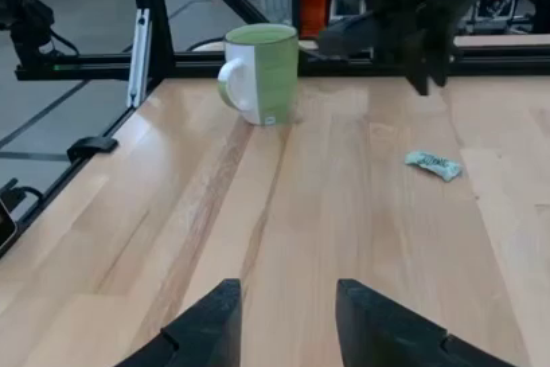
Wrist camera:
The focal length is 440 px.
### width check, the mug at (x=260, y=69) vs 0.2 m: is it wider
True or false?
false

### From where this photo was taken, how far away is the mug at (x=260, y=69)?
49.0 cm

